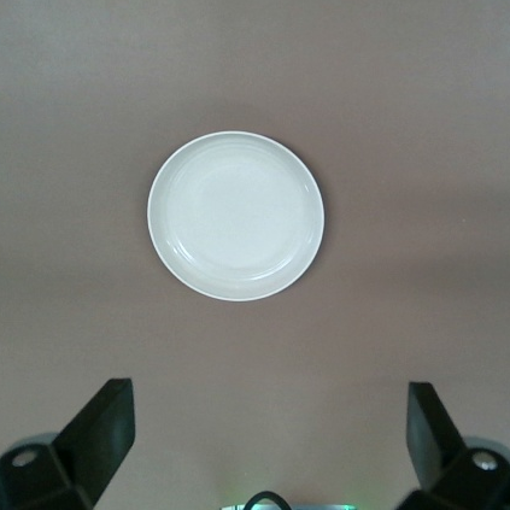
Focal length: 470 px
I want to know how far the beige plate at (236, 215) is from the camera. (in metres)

0.55 metres.

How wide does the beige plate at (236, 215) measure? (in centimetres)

20 centimetres.

